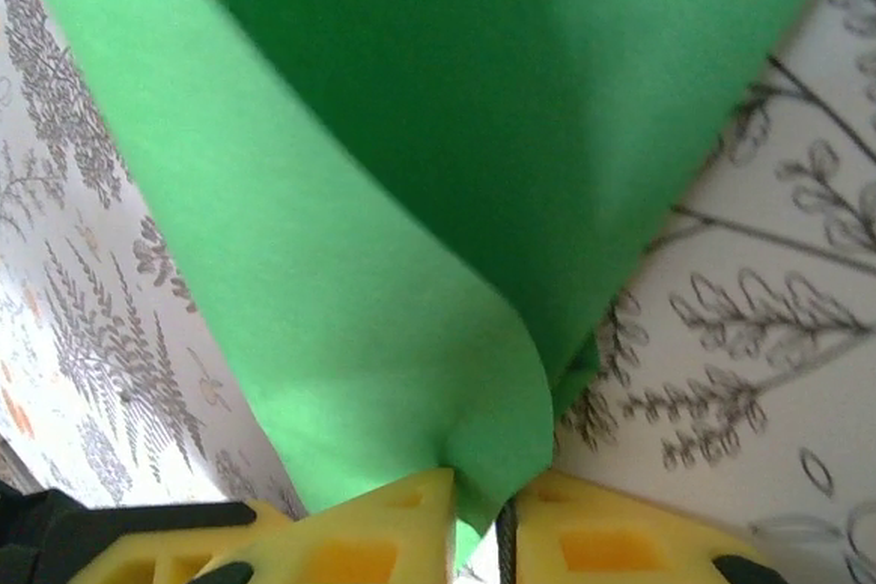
Q1. Which ways, and how much each, should the gripper shift so its fingertips land on the green sheet seen at (405,170)? No need to be exact. Say it as you would aloud.
A1. nine millimetres to the left, fifty-two millimetres up, one millimetre forward

